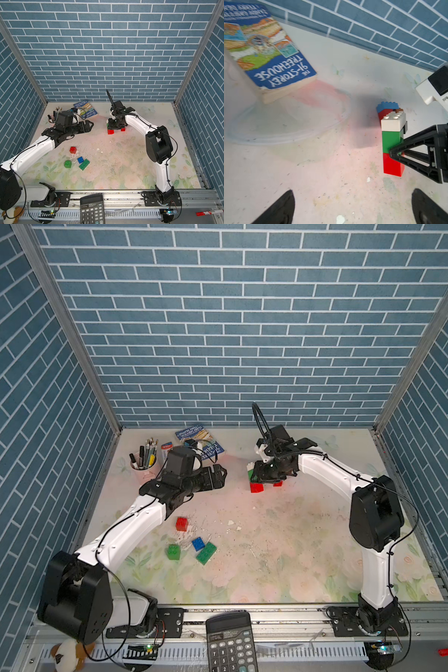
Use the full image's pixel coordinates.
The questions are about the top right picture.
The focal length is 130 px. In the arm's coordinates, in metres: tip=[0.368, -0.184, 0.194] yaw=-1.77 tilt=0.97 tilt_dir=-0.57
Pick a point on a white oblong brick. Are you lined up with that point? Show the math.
White oblong brick: at (392, 121)
Spot straight below the gripper: (308, 183)
Gap right in the image ≈ 0.103 m
Gap up in the image ≈ 0.090 m
Image right, in the arm's axes = (cos(yaw), sin(yaw)) = (cos(-1.77), sin(-1.77)) = (-0.198, -0.980)
Image up, in the arm's axes = (-sin(yaw), cos(yaw)) = (0.980, -0.198)
Move = gap right × image right + gap up × image up = 0.103 × (-0.198, -0.980) + 0.090 × (0.980, -0.198) = (0.068, -0.119) m
Target = tip + move = (0.368, -0.184) + (0.068, -0.119) = (0.436, -0.303) m
Distance to move = √(0.068² + (-0.119)²) = 0.137 m
Lined up (within 0.02 m)? 0.137 ≥ 0.02, so no
